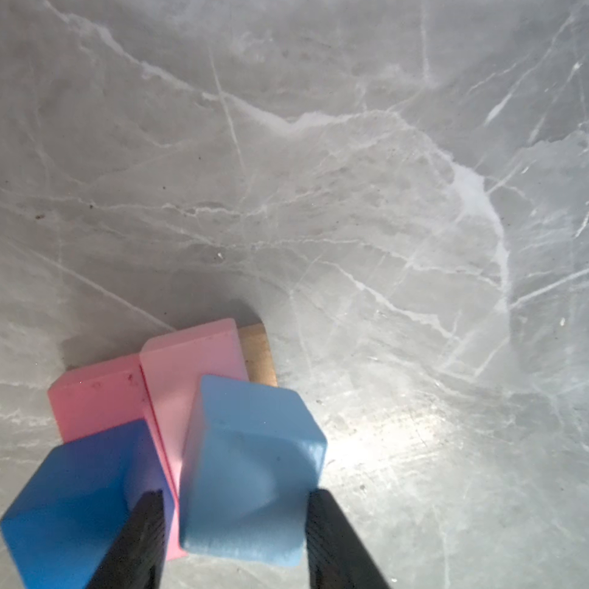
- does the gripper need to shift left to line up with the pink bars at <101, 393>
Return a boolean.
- True
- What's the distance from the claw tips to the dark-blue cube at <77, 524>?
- 0.035m
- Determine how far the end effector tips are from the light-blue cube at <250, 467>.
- 0.013m
